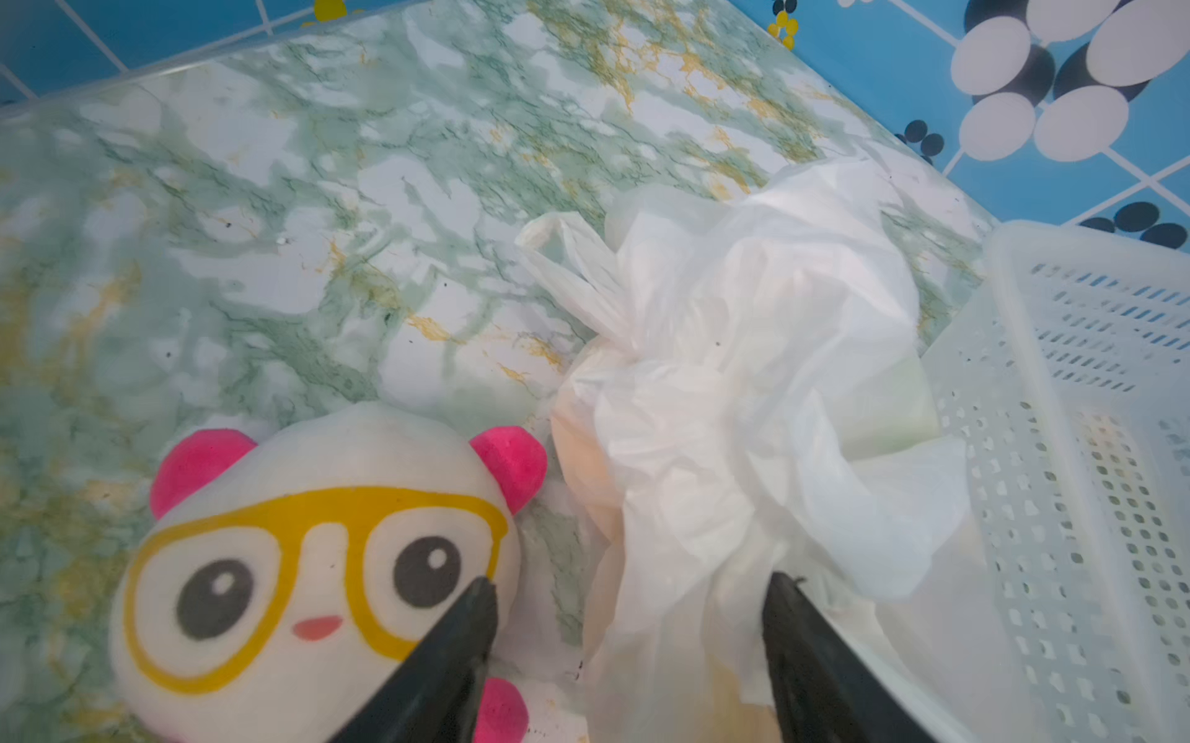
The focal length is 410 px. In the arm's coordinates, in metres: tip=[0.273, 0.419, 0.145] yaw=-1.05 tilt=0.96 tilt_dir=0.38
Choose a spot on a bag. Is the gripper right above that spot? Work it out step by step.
Bag: at (753, 349)
Where the gripper would land: (572, 591)
Gap right in the picture ≈ 0.029 m
Gap up in the picture ≈ 0.051 m
Picture right, in the arm's axes = (cos(yaw), sin(yaw)) = (cos(-1.05), sin(-1.05)) = (0.498, -0.867)
Picture up, in the arm's axes = (-sin(yaw), cos(yaw)) = (0.867, 0.498)
Move = gap right × picture right + gap up × picture up = 0.029 × (0.498, -0.867) + 0.051 × (0.867, 0.498) = (0.059, 0.000) m
New position = tip + move = (0.273, 0.419) + (0.059, 0.000) = (0.332, 0.419) m
Length of the move = √(0.059² + 0.000²) = 0.059 m
Lined up (within 0.02 m)? 0.059 ≥ 0.02, so no
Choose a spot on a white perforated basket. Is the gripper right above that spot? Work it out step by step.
White perforated basket: at (1093, 357)
Where the gripper would land: (572, 591)
Gap right in the picture ≈ 0.352 m
Gap up in the picture ≈ 0.135 m
Picture right, in the arm's axes = (cos(yaw), sin(yaw)) = (cos(-1.05), sin(-1.05)) = (0.498, -0.867)
Picture up, in the arm's axes = (-sin(yaw), cos(yaw)) = (0.867, 0.498)
Move = gap right × picture right + gap up × picture up = 0.352 × (0.498, -0.867) + 0.135 × (0.867, 0.498) = (0.292, -0.238) m
New position = tip + move = (0.273, 0.419) + (0.292, -0.238) = (0.565, 0.181) m
Length of the move = √(0.292² + (-0.238)²) = 0.377 m
Lined up (within 0.02 m)? 0.377 ≥ 0.02, so no
